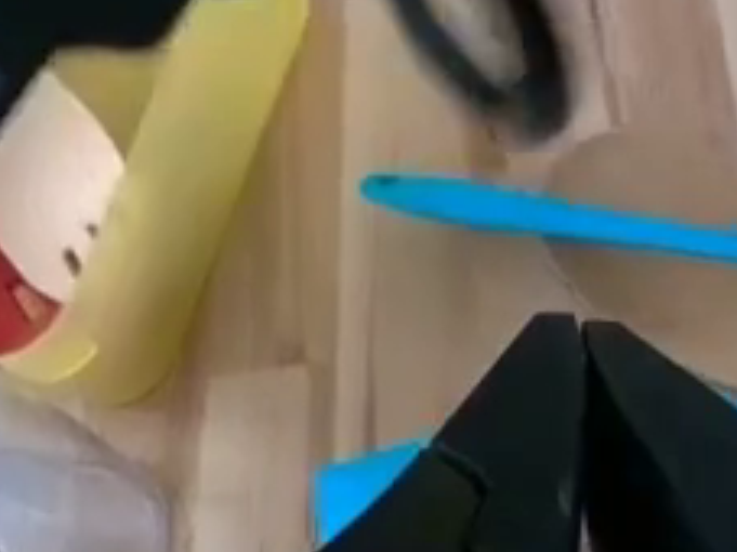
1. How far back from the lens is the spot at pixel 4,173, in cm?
Approximately 38.2 cm.
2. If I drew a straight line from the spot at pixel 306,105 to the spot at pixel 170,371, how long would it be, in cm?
Approximately 10.4 cm.
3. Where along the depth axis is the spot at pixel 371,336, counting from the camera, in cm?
Approximately 33.2 cm.
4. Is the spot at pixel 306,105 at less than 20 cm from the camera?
No.
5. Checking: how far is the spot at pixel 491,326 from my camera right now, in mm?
Approximately 319 mm.
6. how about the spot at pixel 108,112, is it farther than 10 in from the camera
Yes.
